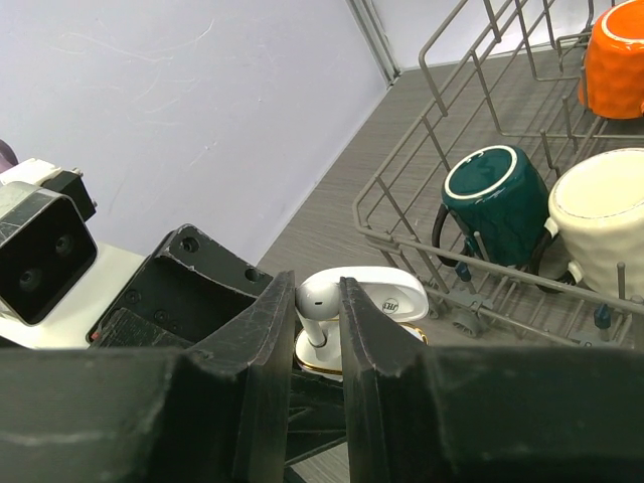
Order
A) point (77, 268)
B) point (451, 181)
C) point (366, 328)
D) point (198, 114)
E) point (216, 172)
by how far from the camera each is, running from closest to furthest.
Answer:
1. point (366, 328)
2. point (77, 268)
3. point (451, 181)
4. point (198, 114)
5. point (216, 172)

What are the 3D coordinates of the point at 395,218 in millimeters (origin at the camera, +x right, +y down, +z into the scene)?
(103, -31, 560)

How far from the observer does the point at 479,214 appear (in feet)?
1.132

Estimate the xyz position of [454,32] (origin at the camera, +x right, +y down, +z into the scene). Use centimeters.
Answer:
(24.2, -38.5, 72.1)

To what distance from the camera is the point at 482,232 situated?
1.182ft

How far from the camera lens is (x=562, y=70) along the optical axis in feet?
1.735

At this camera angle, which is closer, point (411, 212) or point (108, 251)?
point (108, 251)

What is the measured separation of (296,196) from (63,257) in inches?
25.19

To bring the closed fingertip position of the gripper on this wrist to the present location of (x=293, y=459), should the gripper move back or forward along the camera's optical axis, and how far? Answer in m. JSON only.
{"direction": "forward", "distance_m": 0.025}

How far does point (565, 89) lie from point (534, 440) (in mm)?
638

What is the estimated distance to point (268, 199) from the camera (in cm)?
74.5

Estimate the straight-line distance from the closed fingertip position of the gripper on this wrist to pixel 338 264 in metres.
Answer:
0.417

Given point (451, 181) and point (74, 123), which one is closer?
point (451, 181)

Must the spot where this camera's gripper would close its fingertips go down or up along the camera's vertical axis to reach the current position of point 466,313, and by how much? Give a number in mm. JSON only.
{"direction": "down", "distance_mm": 51}

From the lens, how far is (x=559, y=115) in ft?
1.686

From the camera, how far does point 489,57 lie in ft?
2.276

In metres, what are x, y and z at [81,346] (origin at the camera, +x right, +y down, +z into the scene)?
(-0.097, 0.042, 0.156)

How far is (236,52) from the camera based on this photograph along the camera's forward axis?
0.648 metres

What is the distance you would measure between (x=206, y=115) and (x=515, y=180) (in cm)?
49.1

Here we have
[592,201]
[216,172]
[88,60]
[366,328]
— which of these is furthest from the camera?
[216,172]

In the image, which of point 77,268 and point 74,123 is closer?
point 77,268

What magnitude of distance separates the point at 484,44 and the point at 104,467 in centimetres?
82.5

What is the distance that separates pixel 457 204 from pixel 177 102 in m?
0.463

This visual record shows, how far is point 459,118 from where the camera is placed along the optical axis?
62.7 cm

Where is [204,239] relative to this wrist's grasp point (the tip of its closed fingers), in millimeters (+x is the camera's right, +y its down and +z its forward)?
(-53, -18, 35)

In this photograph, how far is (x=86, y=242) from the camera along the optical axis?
16.6cm

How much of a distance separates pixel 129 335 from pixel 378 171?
28.8 cm
